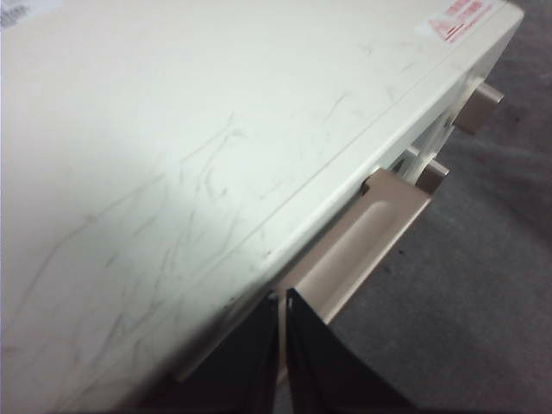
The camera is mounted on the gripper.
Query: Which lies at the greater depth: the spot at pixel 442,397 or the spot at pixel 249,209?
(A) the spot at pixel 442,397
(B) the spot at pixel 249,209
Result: (A) the spot at pixel 442,397
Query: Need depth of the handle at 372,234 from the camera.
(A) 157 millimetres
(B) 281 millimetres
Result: (A) 157 millimetres
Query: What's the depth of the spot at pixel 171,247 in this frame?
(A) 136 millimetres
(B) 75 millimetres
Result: (A) 136 millimetres
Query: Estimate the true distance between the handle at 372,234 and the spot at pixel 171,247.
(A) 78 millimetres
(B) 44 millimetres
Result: (A) 78 millimetres
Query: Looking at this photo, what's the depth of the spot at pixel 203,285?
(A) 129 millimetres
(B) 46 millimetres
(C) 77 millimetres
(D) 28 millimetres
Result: (A) 129 millimetres
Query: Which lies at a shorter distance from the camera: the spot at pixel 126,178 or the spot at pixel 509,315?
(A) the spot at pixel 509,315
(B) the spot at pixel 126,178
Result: (B) the spot at pixel 126,178
